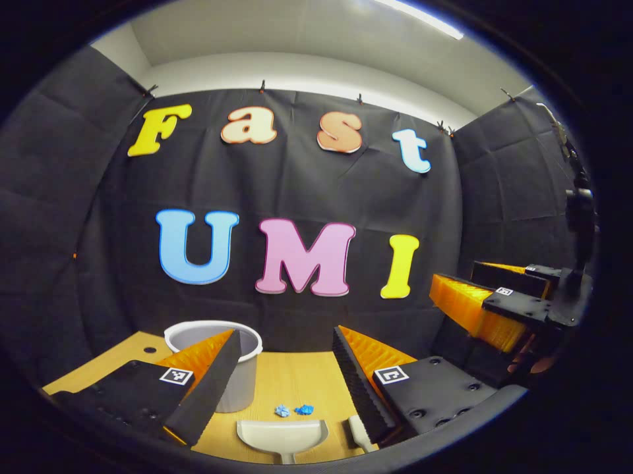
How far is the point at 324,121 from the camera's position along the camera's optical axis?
0.664 meters

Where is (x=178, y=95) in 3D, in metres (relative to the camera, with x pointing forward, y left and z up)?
(0.536, 0.548, 0.700)

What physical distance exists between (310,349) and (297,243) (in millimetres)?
476

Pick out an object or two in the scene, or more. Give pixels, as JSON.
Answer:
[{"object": "white dustpan", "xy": [282, 434]}, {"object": "pale broom handle", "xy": [357, 431]}, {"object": "white garbage bin", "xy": [244, 386]}, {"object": "wooden desktop", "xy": [291, 382]}]

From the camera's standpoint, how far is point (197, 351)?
0.086 metres

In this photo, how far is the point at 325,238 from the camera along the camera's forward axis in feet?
2.032

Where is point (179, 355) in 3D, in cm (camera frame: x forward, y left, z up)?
(7.7, 7.1, -7.4)

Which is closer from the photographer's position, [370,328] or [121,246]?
[121,246]

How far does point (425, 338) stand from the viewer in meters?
0.807

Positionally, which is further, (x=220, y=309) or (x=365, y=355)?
(x=220, y=309)

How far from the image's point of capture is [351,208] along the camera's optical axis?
2.120 ft

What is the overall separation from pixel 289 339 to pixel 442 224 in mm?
759

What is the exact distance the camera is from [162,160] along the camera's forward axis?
514 mm

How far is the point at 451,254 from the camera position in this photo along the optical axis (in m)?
0.747

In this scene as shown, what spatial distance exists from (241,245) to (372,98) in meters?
0.944

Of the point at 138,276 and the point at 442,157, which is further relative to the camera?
the point at 442,157

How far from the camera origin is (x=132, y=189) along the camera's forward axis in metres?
0.481

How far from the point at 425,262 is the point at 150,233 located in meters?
0.969
